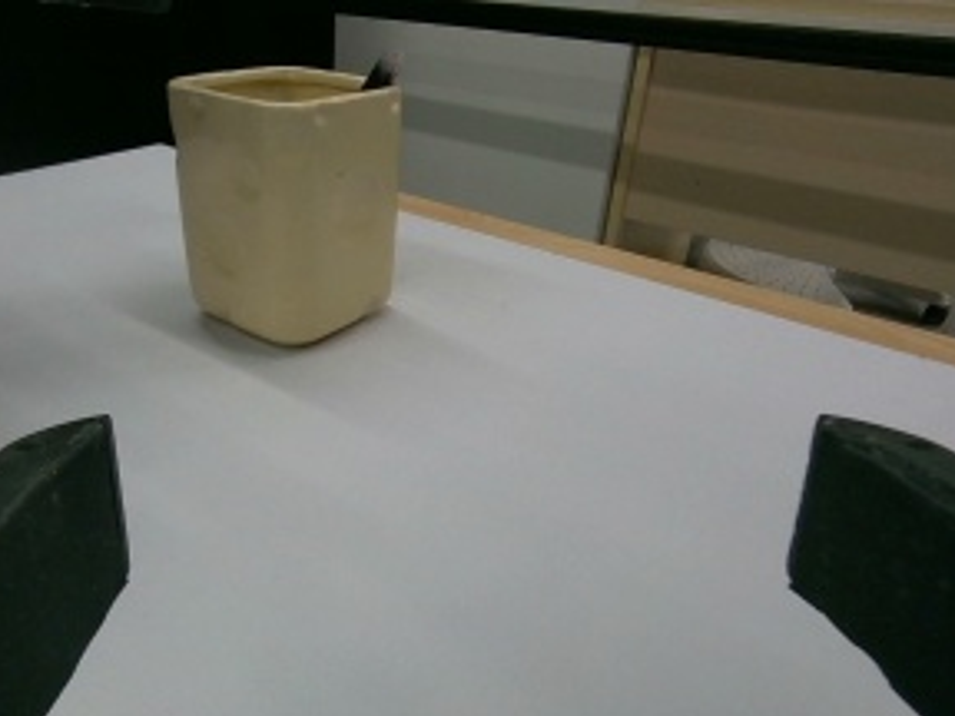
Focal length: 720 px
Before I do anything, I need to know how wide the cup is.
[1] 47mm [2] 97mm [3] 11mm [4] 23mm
[2]
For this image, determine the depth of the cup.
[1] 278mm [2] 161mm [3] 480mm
[1]
